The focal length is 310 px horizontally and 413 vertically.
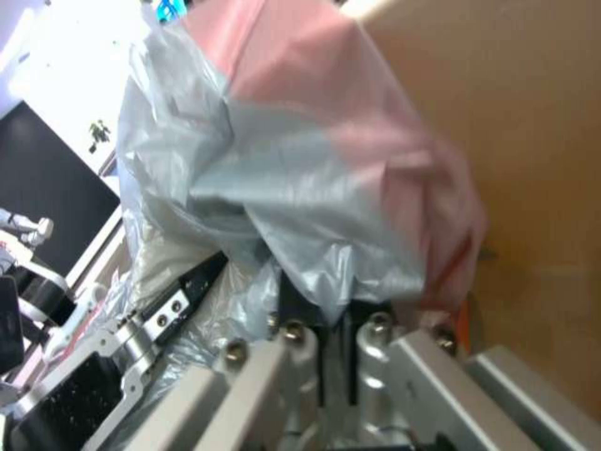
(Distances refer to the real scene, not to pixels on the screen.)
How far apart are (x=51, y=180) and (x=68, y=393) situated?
18.250 ft

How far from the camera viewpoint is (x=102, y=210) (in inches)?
189.96

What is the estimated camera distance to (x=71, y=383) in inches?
5.84

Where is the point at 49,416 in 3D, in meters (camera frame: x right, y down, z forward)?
(-0.116, 0.066, 0.140)

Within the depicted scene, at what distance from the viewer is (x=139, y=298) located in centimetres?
17.9

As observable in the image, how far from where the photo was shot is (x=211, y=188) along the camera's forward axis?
0.117 m

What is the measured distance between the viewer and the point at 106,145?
15.467 feet

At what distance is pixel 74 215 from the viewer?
4.604m

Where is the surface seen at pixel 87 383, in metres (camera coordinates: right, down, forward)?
(-0.107, 0.060, 0.154)

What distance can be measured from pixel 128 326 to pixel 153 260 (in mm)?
30

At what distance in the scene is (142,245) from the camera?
0.180 metres

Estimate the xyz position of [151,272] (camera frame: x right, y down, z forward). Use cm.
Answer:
(-8.8, 2.1, 18.1)

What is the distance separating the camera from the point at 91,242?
15.518 ft

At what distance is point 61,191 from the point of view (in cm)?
449.7
